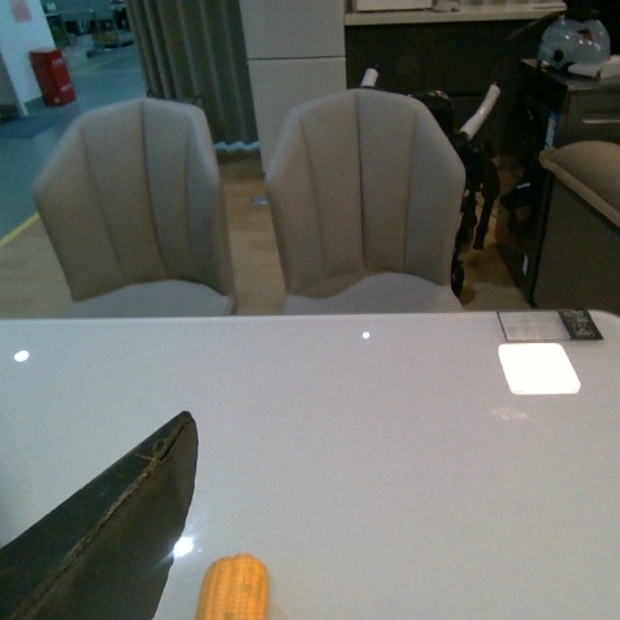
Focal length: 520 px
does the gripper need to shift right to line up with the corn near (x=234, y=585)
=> Nope
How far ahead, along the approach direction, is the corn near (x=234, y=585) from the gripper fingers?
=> 0.150 m.
